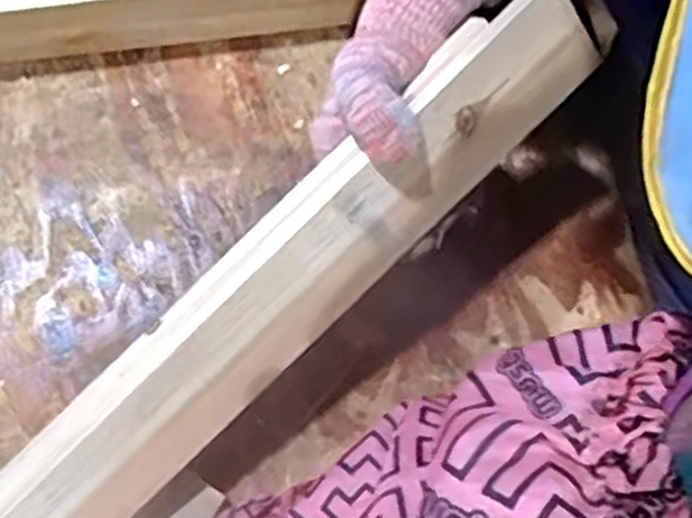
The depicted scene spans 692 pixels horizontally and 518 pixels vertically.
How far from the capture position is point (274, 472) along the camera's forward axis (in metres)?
0.500

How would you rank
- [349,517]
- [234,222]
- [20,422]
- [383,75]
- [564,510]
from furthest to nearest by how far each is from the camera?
[234,222], [20,422], [383,75], [349,517], [564,510]

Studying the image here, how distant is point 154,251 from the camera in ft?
1.750

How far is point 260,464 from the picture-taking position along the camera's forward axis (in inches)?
19.68

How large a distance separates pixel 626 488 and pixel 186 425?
0.275 meters

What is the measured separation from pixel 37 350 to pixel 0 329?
0.097 feet

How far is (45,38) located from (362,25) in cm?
22.7

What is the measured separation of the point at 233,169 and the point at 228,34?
0.098m

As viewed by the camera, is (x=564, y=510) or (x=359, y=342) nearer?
(x=564, y=510)

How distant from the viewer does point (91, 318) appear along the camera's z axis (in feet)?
1.682

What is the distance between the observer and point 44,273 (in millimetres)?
519

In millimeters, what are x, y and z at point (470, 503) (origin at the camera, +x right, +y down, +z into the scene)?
(33, 67, 224)

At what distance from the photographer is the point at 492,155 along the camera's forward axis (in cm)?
46.4

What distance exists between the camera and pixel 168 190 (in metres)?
0.546

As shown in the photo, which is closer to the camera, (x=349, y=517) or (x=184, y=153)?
(x=349, y=517)

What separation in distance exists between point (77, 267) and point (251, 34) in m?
0.205

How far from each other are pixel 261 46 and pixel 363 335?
0.715ft

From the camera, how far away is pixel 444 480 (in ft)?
0.769

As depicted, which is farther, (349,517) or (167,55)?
(167,55)

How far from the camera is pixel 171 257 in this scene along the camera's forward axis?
0.534 metres

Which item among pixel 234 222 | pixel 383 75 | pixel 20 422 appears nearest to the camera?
pixel 383 75

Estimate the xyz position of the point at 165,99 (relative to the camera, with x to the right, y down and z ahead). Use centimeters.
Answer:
(-12.7, -11.0, 56.1)

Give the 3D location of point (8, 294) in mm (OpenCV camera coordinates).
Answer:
(-223, 23, 512)
